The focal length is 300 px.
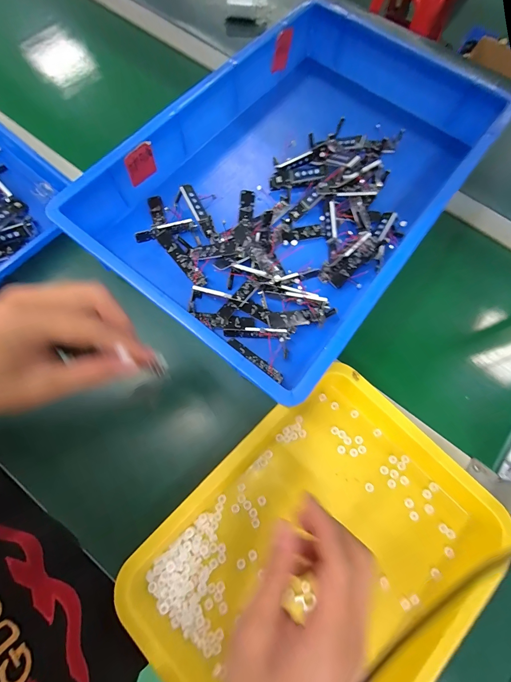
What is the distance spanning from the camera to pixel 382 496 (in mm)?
322

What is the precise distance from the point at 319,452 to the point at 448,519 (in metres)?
0.152

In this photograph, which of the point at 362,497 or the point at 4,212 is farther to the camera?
the point at 4,212

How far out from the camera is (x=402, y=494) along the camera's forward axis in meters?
0.322

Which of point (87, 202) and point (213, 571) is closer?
point (213, 571)

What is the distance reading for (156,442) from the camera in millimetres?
419

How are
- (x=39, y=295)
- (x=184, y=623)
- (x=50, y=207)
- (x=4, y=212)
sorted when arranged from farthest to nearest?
(x=4, y=212)
(x=50, y=207)
(x=184, y=623)
(x=39, y=295)

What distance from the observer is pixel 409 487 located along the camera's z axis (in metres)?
0.324

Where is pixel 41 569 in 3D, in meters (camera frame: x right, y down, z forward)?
(-0.184, 0.196, 0.252)

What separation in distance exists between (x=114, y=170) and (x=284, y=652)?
0.483m

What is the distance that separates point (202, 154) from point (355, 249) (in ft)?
0.941

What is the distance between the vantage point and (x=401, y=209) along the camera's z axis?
1.463 feet

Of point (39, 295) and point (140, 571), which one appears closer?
point (39, 295)

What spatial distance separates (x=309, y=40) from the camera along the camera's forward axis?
1.639 ft

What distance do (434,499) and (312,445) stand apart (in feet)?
0.465

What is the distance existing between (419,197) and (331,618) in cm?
52.3

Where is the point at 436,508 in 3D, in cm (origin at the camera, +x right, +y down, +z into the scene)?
(19.6, 18.2, 31.6)

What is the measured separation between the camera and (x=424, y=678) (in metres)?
0.252

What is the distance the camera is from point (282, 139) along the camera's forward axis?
1.540ft

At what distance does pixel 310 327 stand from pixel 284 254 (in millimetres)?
112

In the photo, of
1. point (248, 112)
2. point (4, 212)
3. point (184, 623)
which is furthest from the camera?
point (248, 112)

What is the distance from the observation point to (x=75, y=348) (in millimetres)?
193

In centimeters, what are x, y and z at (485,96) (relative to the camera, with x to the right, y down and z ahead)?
(34.3, -36.4, 44.3)
